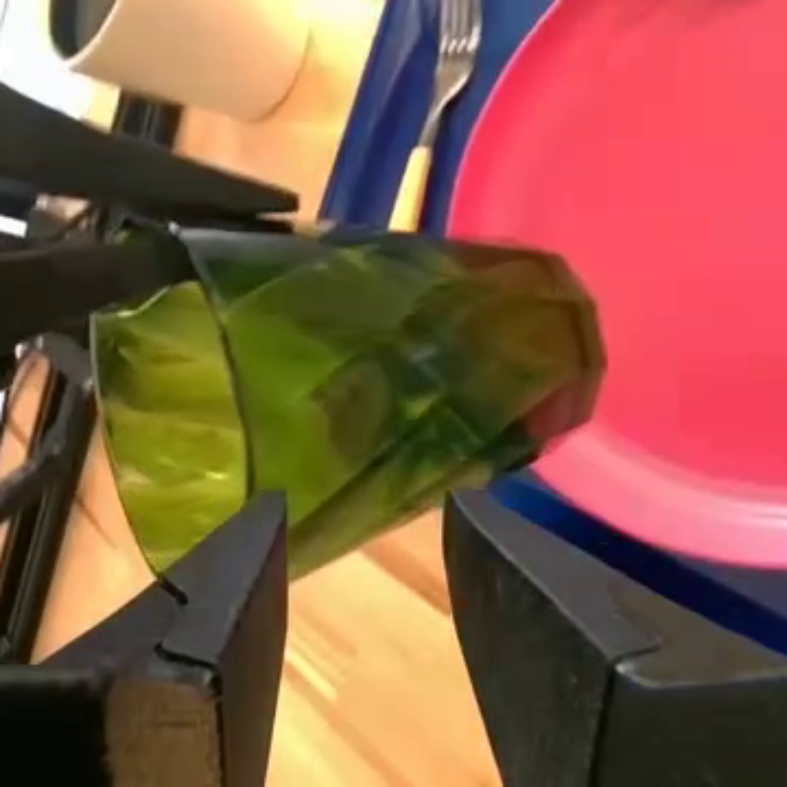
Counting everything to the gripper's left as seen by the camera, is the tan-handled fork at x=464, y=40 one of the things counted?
no

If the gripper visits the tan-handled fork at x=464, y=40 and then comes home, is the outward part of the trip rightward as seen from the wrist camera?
yes

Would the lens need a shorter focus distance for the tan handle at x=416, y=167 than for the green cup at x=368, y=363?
no

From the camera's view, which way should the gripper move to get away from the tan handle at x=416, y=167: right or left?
left

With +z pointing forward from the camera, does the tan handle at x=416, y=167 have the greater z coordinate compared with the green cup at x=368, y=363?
yes

